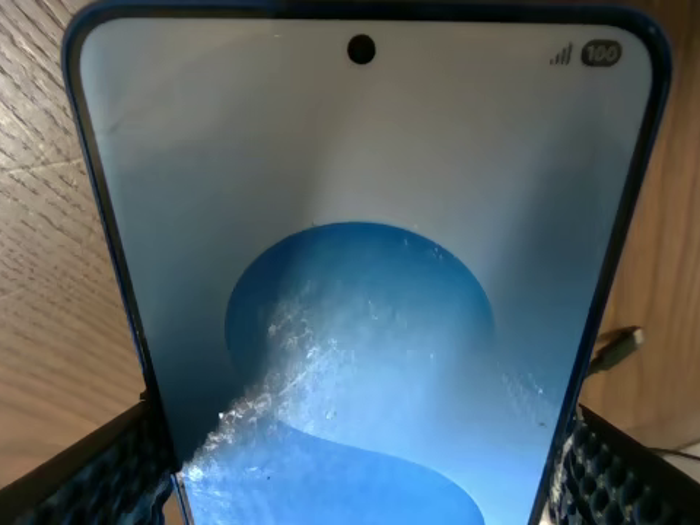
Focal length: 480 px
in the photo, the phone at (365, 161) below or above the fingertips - above
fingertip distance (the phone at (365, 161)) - 5.6 cm
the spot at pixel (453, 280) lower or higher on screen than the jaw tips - higher
